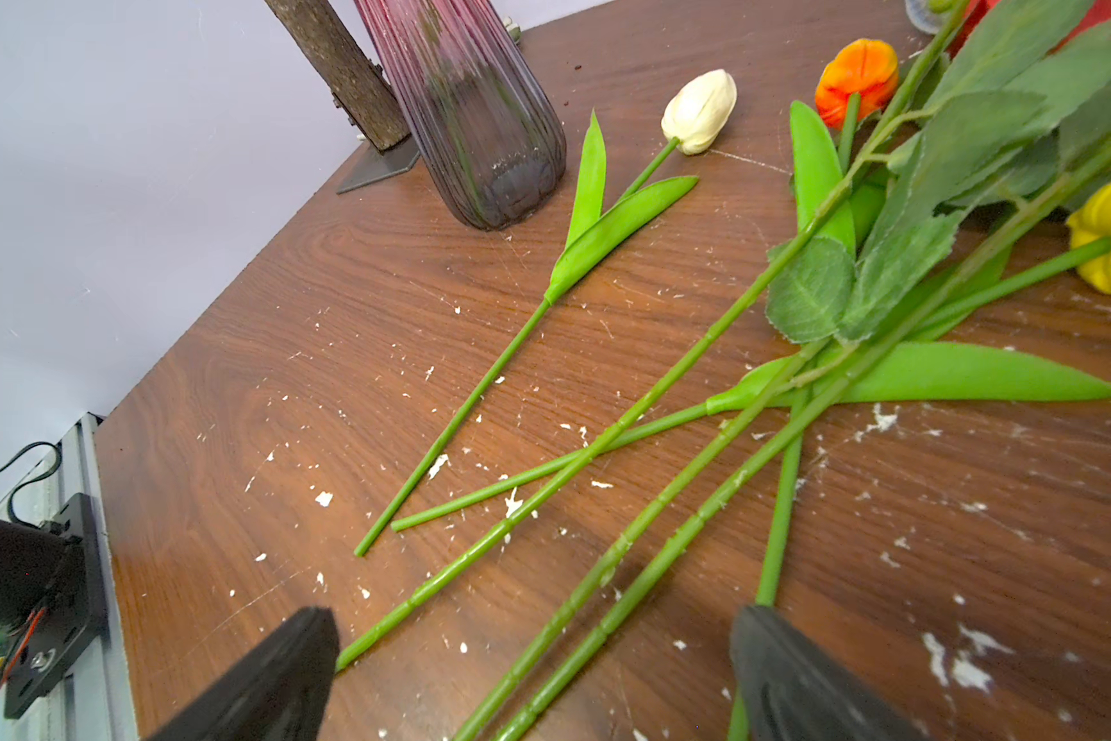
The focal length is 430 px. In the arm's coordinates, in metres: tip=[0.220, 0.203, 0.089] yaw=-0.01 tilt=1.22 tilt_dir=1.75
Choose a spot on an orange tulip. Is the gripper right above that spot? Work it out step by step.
Orange tulip: pixel (861, 73)
Where the gripper would land: (618, 686)
Gap right in the picture ≈ 0.162 m
Gap up in the picture ≈ 0.215 m
Picture right, in the arm's axes = (cos(yaw), sin(yaw)) = (cos(-0.01), sin(-0.01)) = (1.000, -0.010)
Picture up, in the arm's axes = (-sin(yaw), cos(yaw)) = (0.010, 1.000)
Move = gap right · picture right + gap up · picture up = 0.162 · (1.000, -0.010) + 0.215 · (0.010, 1.000) = (0.164, 0.213) m
Goal = tip + move = (0.220, 0.203) + (0.164, 0.213) = (0.384, 0.416) m
Length of the move = √(0.164² + 0.213²) = 0.269 m
Lined up (within 0.02 m)? 0.269 ≥ 0.02, so no
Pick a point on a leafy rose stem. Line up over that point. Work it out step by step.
Leafy rose stem: pixel (510, 739)
Where the gripper would land: (618, 686)
Gap right in the picture ≈ -0.040 m
Gap up in the picture ≈ -0.013 m
Picture right, in the arm's axes = (cos(yaw), sin(yaw)) = (cos(-0.01), sin(-0.01)) = (1.000, -0.010)
Picture up, in the arm's axes = (-sin(yaw), cos(yaw)) = (0.010, 1.000)
Move = gap right · picture right + gap up · picture up = -0.040 · (1.000, -0.010) + (-0.013) · (0.010, 1.000) = (-0.040, -0.013) m
Goal = tip + move = (0.220, 0.203) + (-0.040, -0.013) = (0.180, 0.190) m
Length of the move = √((-0.040)² + (-0.013)²) = 0.042 m
Lined up to begin with (within 0.02 m)? 0.042 ≥ 0.02, so no
